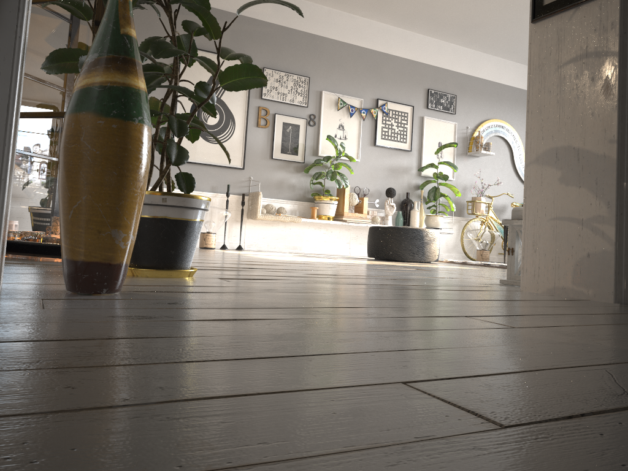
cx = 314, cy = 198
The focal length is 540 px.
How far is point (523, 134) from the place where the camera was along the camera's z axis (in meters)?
8.17

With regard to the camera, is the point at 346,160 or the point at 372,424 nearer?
the point at 372,424

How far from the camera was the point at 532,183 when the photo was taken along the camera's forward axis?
2.34 metres

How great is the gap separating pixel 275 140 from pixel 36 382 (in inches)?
225

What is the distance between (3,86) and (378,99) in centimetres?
607

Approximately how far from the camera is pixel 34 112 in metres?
2.51

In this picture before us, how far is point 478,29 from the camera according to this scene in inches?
276

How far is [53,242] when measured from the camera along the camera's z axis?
242cm

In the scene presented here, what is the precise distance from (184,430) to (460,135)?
751 cm

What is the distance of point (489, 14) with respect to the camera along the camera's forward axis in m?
6.55

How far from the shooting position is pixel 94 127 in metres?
1.26

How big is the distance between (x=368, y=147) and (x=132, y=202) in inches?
223

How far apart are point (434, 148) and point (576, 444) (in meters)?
7.03

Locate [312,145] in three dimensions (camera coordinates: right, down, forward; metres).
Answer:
(-0.02, -0.63, 6.45)

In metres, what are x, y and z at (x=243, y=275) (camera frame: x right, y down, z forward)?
(-0.29, 0.32, 2.22)

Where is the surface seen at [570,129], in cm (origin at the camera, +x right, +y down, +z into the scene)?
(104, -28, 219)

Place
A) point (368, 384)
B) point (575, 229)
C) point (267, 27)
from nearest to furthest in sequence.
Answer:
point (368, 384) → point (575, 229) → point (267, 27)

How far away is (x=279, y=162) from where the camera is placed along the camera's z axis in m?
6.24

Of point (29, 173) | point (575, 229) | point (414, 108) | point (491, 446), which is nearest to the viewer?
point (491, 446)

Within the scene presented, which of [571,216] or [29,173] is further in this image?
[29,173]

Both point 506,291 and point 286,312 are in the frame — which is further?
point 506,291

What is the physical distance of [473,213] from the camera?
740 centimetres

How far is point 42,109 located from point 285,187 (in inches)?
153
